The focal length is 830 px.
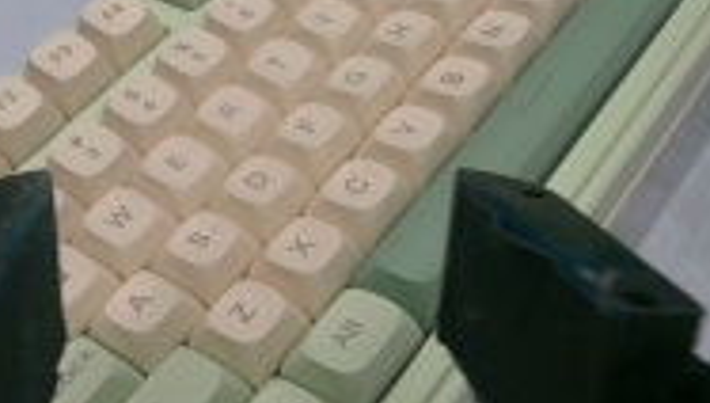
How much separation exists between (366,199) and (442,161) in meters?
0.022

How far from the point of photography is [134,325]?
15.2 centimetres

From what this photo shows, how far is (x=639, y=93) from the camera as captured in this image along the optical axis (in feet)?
0.654

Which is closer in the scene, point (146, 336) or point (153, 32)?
point (146, 336)

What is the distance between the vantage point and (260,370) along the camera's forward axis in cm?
14.9

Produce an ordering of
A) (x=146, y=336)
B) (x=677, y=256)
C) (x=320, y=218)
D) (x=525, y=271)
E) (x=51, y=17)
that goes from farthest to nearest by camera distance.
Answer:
(x=51, y=17)
(x=677, y=256)
(x=320, y=218)
(x=146, y=336)
(x=525, y=271)

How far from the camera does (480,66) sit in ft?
0.641

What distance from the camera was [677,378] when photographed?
3.27 inches

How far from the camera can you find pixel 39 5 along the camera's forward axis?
0.939 ft

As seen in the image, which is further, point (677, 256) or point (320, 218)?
point (677, 256)

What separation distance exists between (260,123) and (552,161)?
2.50 inches

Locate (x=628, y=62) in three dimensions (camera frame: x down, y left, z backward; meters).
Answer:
(-0.031, -0.061, -0.207)

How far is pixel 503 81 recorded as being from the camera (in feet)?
0.654

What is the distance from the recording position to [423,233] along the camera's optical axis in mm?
166

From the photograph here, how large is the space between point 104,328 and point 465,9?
0.389 feet

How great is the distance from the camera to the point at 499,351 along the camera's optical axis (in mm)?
100

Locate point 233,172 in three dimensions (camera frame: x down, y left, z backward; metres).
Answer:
(-0.006, 0.027, -0.178)

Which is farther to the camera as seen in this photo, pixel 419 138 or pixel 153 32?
pixel 153 32

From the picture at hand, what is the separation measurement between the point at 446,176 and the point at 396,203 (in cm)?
1.2

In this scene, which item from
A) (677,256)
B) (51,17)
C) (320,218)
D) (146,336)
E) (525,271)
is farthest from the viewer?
(51,17)

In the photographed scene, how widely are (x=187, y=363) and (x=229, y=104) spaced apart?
0.069m

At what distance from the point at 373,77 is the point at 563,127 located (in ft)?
0.139

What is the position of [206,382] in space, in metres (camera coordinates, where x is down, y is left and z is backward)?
(0.032, 0.027, -0.144)
